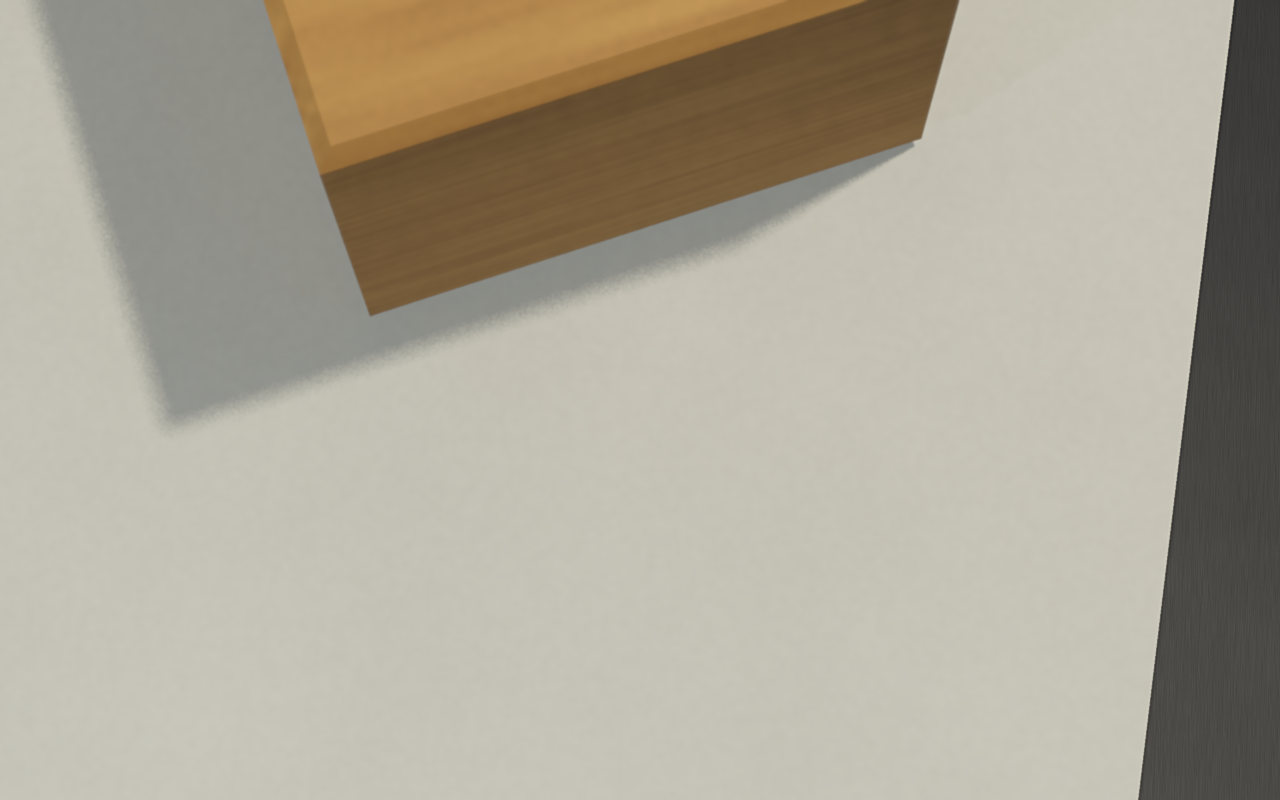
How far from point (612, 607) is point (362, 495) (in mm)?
19

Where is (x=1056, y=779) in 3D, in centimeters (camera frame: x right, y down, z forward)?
(2.8, 2.6, 24.5)

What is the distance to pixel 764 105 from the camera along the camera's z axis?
23.0cm

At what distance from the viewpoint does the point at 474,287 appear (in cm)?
25.2

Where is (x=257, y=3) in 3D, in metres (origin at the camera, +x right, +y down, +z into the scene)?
(-0.027, -0.028, 0.256)

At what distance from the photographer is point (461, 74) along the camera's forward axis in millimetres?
213

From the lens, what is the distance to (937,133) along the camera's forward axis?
0.834 ft

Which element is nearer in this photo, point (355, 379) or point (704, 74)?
point (704, 74)

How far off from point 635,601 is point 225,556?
29 millimetres

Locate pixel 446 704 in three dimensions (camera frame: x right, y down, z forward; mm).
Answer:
(-13, 21, 246)

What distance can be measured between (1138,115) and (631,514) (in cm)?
4.6

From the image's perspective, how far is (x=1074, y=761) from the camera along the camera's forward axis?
245 mm

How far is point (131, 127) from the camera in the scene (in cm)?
25.4

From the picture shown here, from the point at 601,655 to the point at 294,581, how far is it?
22 millimetres

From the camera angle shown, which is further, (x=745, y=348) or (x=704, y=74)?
(x=745, y=348)

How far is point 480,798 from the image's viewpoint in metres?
0.24

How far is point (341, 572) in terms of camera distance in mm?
248

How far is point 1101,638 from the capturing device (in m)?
0.25

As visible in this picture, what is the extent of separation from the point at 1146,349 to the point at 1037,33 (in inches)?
0.95
